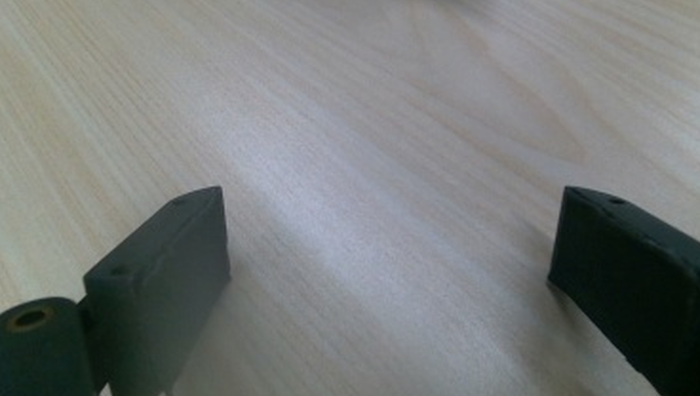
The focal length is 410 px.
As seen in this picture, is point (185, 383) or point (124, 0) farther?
point (124, 0)

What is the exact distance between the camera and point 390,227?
10.8 cm

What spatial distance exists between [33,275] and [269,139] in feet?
0.226

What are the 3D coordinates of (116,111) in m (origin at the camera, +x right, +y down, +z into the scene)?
(-0.073, -0.027, 0.128)

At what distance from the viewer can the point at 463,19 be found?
5.63 inches

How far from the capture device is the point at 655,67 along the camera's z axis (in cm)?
13.1

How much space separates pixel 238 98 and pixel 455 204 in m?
0.074

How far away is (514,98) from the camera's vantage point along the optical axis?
126 millimetres

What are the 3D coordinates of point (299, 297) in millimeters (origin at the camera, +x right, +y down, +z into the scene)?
(-12, 24, 100)

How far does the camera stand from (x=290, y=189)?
0.114 m

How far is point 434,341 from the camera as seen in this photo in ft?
0.312

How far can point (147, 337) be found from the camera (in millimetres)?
61

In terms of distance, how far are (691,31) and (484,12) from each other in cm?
7.0

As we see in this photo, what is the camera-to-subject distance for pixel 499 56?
13.4 cm

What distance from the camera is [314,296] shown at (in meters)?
0.101

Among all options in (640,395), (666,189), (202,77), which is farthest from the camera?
(202,77)

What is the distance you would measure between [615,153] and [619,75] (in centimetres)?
3.2

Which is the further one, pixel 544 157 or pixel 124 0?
pixel 124 0

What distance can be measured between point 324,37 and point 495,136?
0.067 metres

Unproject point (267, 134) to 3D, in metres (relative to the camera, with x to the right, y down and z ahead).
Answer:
(-0.024, -0.019, 0.123)

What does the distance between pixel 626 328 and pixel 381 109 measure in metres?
0.083

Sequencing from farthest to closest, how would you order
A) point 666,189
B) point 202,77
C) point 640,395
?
point 202,77
point 666,189
point 640,395
